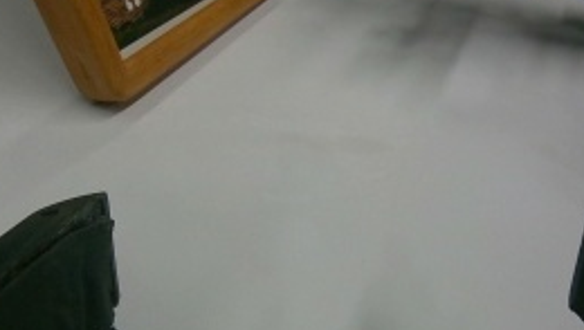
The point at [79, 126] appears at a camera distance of 20.4cm.
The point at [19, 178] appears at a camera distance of 17.7cm.
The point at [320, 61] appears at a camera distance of 28.0cm.
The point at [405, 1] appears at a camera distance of 36.9cm.
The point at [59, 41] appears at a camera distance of 19.6cm.
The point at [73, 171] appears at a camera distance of 18.4cm.
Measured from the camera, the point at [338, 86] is 26.4cm away.
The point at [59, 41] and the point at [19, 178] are 5.7cm apart.
